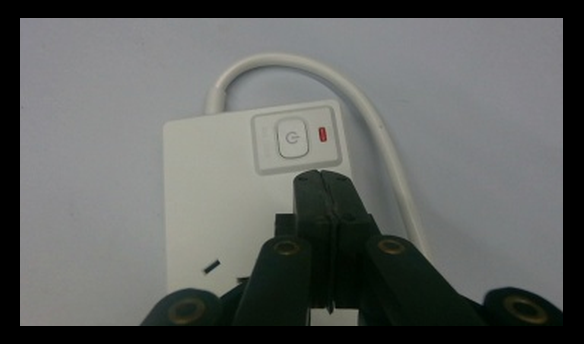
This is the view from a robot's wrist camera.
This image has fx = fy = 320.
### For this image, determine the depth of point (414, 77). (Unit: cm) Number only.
17.6

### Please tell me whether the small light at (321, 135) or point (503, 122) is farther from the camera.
point (503, 122)

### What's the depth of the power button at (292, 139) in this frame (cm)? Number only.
14.2

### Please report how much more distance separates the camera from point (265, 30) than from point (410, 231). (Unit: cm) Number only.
5.2

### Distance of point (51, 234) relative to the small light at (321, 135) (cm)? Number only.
15.0

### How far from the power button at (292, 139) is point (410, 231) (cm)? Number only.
6.5

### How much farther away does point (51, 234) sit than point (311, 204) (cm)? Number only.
8.2

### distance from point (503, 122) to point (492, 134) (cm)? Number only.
0.9

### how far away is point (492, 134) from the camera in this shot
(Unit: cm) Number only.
16.5

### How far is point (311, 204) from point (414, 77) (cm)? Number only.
12.7

